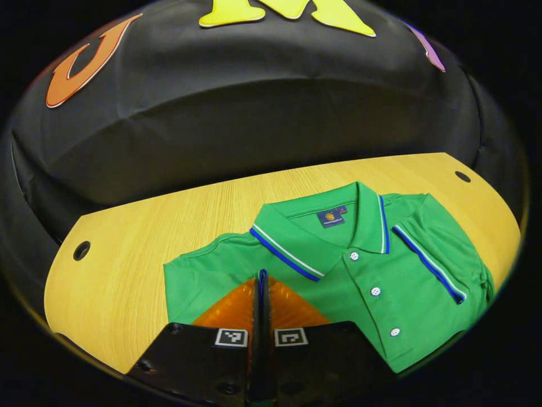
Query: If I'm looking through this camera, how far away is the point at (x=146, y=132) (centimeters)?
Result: It's 21.8cm away.
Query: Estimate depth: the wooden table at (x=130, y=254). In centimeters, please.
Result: Roughly 16.9cm from the viewpoint.
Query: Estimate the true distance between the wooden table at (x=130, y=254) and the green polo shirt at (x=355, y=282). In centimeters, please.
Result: Roughly 25.1cm.
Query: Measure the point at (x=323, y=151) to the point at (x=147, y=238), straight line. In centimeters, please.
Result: Close to 32.4cm.
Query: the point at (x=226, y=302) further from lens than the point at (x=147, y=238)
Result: Nope.
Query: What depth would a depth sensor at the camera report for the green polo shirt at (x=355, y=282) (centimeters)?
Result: About 12.4cm from the camera.
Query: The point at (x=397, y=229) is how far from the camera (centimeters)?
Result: It's 15.9cm away.
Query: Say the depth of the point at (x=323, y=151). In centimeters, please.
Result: Somewhere near 30.9cm.
